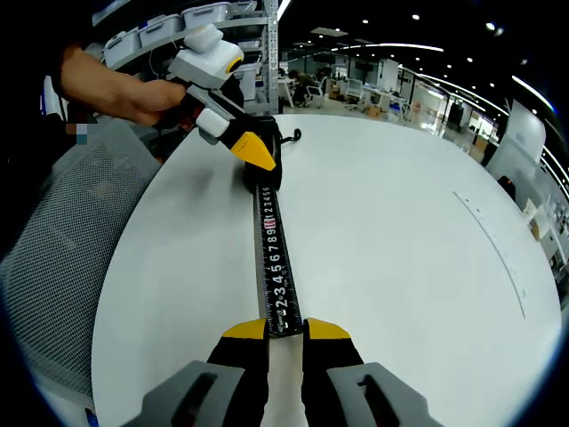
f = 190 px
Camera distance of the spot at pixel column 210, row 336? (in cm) Approx. 11.9 centimetres.
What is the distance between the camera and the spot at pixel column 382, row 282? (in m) Approx. 0.153 metres.
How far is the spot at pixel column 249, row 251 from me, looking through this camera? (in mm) Approx. 177 millimetres.
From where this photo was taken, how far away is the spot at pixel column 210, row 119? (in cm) Approx. 16.2 centimetres.
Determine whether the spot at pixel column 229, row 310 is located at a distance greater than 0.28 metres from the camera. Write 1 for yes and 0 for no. 0
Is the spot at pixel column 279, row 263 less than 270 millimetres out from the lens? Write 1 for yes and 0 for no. 1
